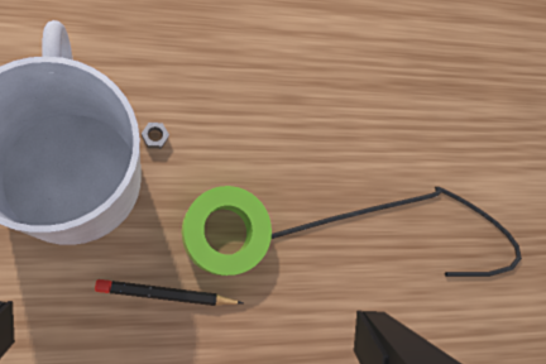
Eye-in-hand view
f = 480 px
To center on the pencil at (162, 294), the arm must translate left.
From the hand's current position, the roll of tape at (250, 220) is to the right.
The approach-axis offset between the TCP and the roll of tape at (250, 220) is 0.181 meters.
